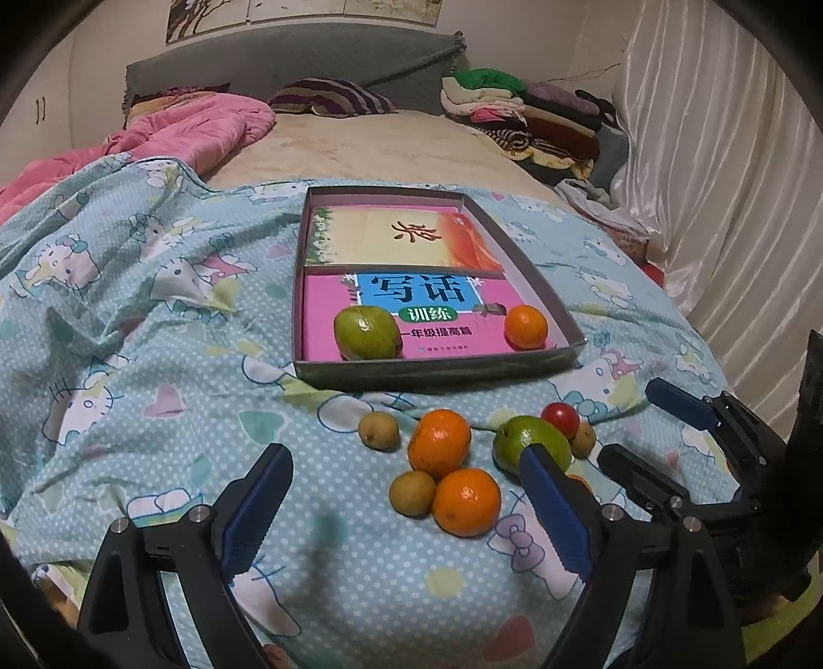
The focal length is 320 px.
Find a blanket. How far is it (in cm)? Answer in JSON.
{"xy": [147, 370], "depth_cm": 16.9}
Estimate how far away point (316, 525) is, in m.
0.144
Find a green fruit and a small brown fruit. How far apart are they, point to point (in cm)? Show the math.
Green fruit: pixel (367, 333), depth ≈ 19.8 cm
Small brown fruit: pixel (378, 430), depth ≈ 18.1 cm
Gap in the image plane ≈ 5.9 cm
Depth gap = 19.8 - 18.1 = 1.7 cm
Straight-line distance = √(gap in the image plane² + depth gap²) = √(5.9² + 1.7²) = 6.1 cm
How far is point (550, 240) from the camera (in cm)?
43.3
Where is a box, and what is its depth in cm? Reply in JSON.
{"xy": [444, 268], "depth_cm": 30.7}
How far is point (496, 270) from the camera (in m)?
0.319
